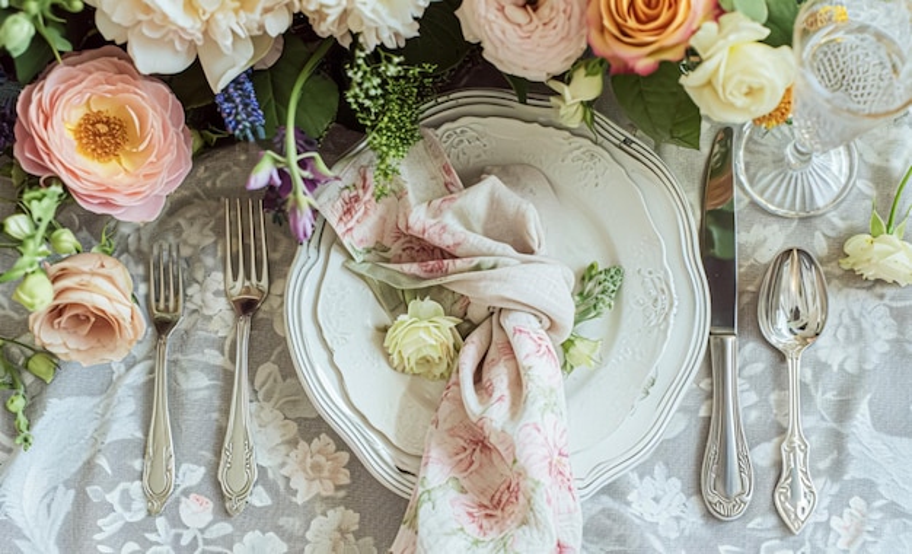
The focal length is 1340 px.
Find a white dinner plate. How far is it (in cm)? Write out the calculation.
Pixel: (577, 236)
Edge pixels: (303, 382), (694, 233)
Apparent span = √((694 - 303)² + (382 - 233)²) = 418 px
Actual span ≈ 25.9 cm
Distance from the camera = focal length × actual span / apparent span = 1340 × 25.9 / 418 = 83.0 cm
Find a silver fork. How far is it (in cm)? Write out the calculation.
Pixel: (245, 308)
Edge pixels: (233, 515), (248, 200)
Apparent span = √((248 - 233)² + (515 - 200)²) = 315 px
Actual span ≈ 19.5 cm
Distance from the camera = focal length × actual span / apparent span = 1340 × 19.5 / 315 = 83.0 cm
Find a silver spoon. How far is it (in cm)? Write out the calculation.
Pixel: (793, 336)
Edge pixels: (793, 248), (796, 531)
Apparent span = √((796 - 793)² + (531 - 248)²) = 283 px
Actual span ≈ 17.9 cm
Distance from the camera = focal length × actual span / apparent span = 1340 × 17.9 / 283 = 84.8 cm
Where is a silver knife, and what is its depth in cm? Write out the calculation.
Pixel: (724, 340)
Edge pixels: (718, 133), (727, 518)
Apparent span = √((727 - 718)² + (518 - 133)²) = 385 px
Actual span ≈ 24.0 cm
Distance from the camera = focal length × actual span / apparent span = 1340 × 24.0 / 385 = 83.5 cm
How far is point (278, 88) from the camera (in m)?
0.800
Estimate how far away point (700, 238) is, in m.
0.860
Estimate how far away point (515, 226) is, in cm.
82.1
